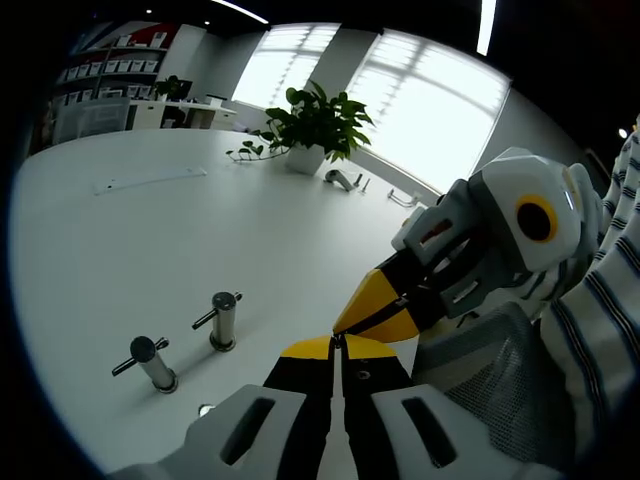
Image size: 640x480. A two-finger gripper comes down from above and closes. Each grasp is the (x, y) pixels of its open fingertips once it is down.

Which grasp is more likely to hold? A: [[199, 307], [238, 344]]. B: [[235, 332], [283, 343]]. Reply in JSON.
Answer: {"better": "A", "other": "finger_hits_object"}

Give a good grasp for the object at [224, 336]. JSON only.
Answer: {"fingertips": [[208, 301], [236, 345]]}

